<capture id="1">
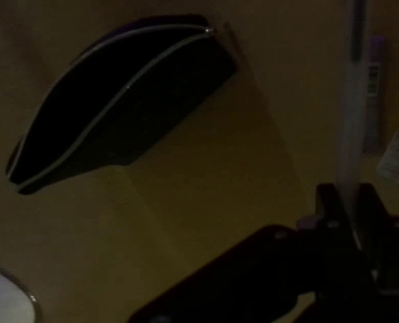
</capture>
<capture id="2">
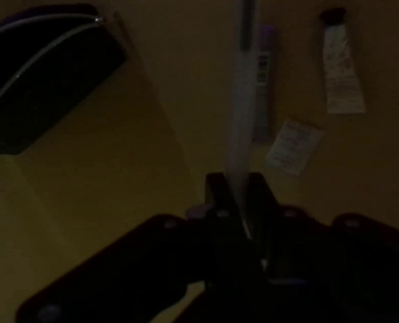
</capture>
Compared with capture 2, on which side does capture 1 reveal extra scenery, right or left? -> left
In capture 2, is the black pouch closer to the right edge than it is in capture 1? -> no
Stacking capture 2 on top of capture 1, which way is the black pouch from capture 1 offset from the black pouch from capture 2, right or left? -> right
